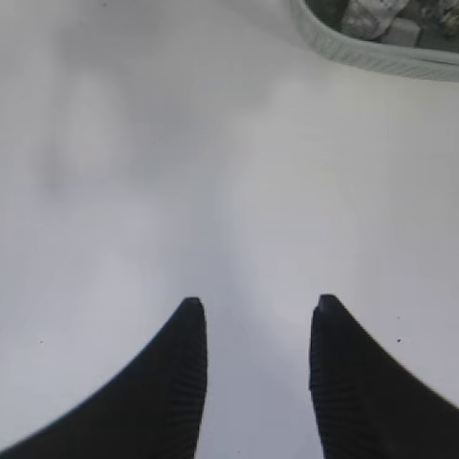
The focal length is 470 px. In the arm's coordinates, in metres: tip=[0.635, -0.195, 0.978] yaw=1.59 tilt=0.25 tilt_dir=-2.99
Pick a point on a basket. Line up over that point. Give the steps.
Basket: pixel (313, 23)
Spot straight below the gripper: (260, 200)
Gap right in the image ≈ 0.024 m
Gap up in the image ≈ 0.092 m
Image right, in the arm's axes = (cos(yaw), sin(yaw)) = (cos(1.59), sin(1.59)) = (-0.019, 1.000)
Image up, in the arm's axes = (-sin(yaw), cos(yaw)) = (-1.000, -0.019)
Move = gap right × image right + gap up × image up = 0.024 × (-0.019, 1.000) + 0.092 × (-1.000, -0.019) = (-0.092, 0.022) m
New position = tip + move = (0.635, -0.195) + (-0.092, 0.022) = (0.543, -0.173) m
Distance to move = √((-0.092)² + 0.022²) = 0.095 m
Already lined up (within 0.02 m)? 0.095 ≥ 0.02, so no
